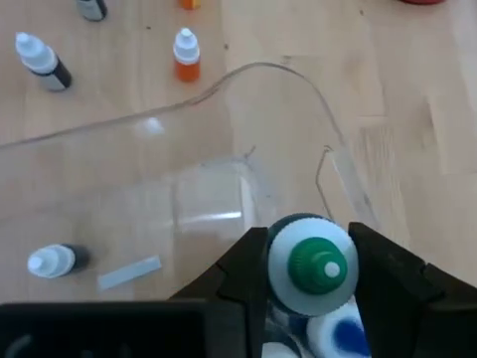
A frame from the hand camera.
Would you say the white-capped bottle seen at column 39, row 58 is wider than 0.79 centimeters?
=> yes
